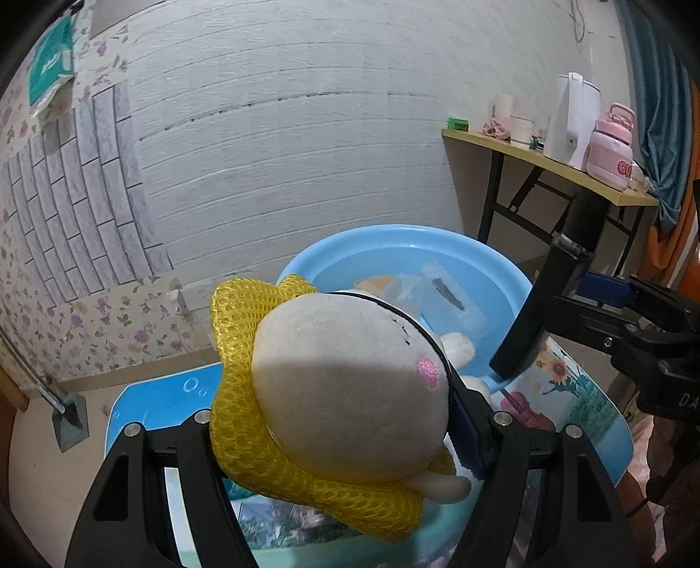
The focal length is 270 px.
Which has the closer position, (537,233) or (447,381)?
(447,381)

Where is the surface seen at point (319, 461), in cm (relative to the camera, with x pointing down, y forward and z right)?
(4.7, 6.3, -0.9)

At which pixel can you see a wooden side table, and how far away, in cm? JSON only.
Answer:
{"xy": [546, 167], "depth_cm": 42.1}

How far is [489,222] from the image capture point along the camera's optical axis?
842 millimetres

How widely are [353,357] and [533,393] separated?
0.879 feet

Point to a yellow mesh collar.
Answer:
(244, 430)

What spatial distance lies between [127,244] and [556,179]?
1333 mm

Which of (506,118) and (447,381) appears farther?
(506,118)

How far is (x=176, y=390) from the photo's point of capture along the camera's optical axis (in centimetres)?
25.5

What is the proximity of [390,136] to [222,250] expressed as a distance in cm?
58.7

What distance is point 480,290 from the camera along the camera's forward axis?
29.5 centimetres

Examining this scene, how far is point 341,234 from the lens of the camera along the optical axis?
326 millimetres

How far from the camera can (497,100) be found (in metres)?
0.640

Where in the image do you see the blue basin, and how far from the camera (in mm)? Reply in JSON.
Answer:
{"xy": [306, 267], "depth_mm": 286}

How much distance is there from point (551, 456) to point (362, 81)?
2.583 ft

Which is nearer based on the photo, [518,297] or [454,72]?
[518,297]

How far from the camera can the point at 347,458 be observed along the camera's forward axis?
6.4 centimetres

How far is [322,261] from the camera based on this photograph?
307 millimetres

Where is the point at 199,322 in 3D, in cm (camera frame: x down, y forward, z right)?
(10.8, 81.5, -52.0)

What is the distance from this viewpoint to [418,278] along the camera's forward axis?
30.0cm
